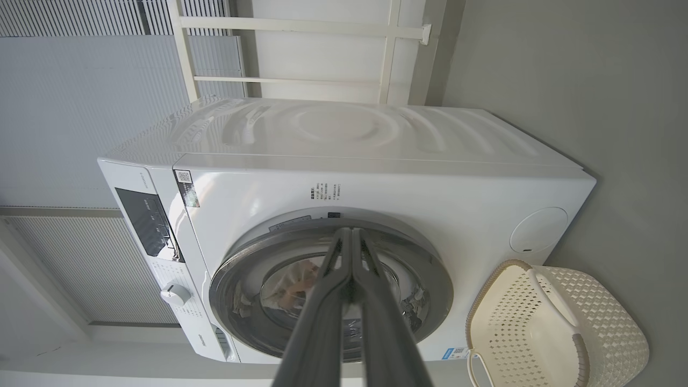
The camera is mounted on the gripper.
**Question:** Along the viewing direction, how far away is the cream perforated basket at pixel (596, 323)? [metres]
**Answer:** 0.32

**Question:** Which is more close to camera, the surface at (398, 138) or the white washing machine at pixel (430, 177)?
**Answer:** white washing machine at pixel (430, 177)

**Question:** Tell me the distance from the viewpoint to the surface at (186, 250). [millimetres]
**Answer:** 446

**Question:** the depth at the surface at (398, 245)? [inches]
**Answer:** 15

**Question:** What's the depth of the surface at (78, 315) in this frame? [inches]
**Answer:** 67

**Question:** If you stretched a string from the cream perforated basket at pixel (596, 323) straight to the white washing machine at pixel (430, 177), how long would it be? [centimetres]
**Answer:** 28

